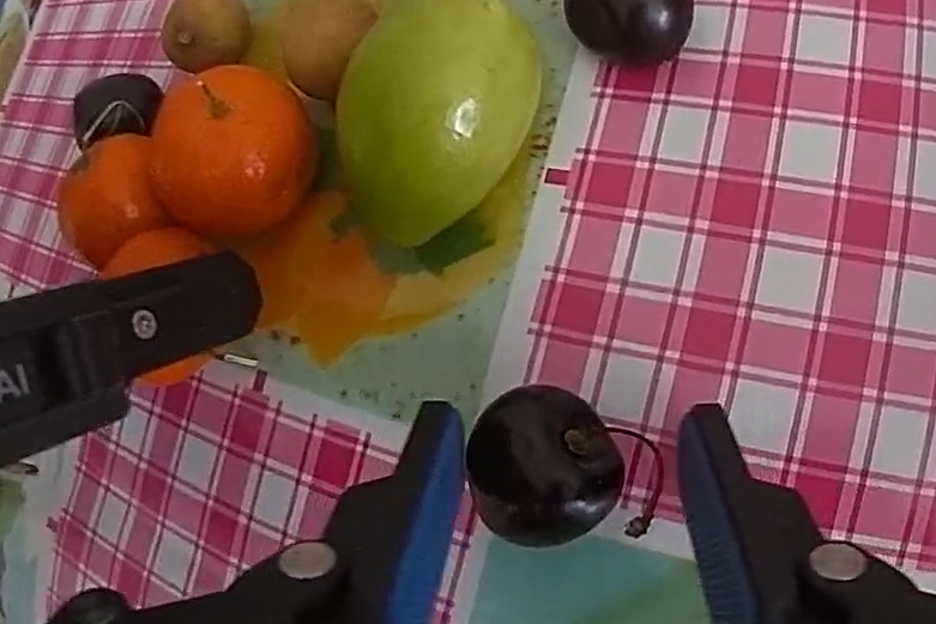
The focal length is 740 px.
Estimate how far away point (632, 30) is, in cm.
14.6
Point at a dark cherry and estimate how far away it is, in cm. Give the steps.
Pixel: (545, 465)
Edges: (504, 394), (576, 537)
Apparent span = sqrt((576 - 504)^2 + (537 - 394)^2) = 160 px
Actual span: about 2.7 cm
Depth = focal length * actual span / apparent span = 740 * 2.7 / 160 = 12.5 cm
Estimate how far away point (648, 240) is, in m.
0.146
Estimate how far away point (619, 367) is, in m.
0.139
